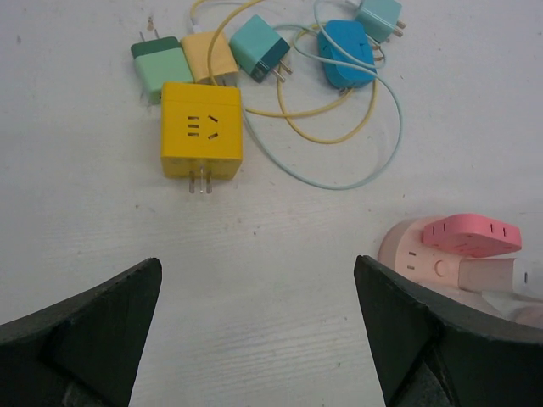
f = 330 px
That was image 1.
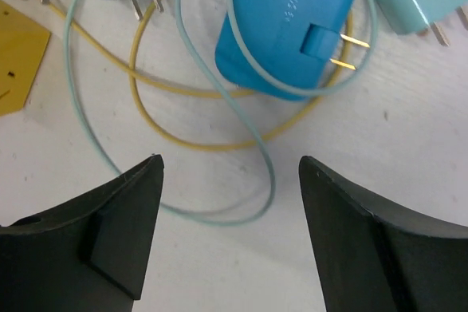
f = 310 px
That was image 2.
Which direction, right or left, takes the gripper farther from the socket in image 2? right
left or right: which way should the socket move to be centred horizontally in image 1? left
